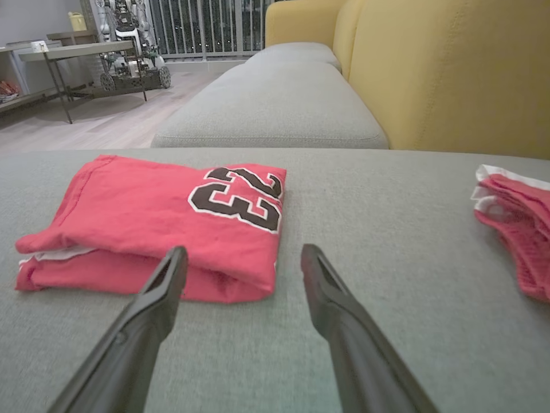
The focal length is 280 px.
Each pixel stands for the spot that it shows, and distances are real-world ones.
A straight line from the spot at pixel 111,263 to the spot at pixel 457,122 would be 601mm long.
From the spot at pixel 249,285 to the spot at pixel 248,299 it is 9mm.
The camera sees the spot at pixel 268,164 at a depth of 387mm.
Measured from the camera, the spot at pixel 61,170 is 376mm away.
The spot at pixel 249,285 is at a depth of 200mm.
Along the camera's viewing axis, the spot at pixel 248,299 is 197mm out.
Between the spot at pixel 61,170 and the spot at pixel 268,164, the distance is 307mm.
